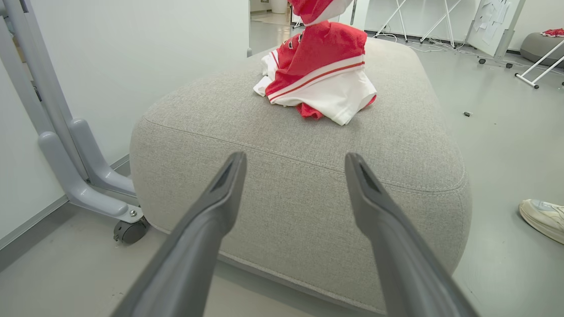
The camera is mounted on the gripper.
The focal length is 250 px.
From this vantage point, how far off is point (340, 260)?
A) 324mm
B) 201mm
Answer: A)
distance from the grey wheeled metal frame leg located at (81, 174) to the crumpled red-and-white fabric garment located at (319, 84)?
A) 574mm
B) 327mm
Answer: A)
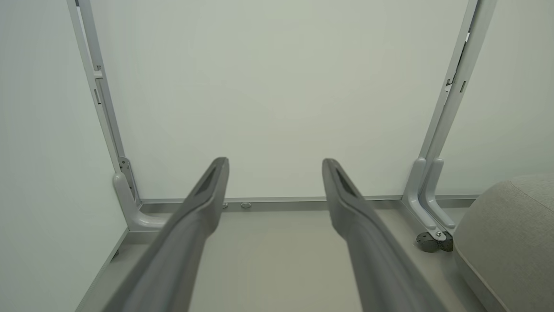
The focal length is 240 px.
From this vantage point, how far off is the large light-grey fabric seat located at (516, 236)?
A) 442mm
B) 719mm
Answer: A)
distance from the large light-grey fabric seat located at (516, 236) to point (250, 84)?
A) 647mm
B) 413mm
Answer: A)
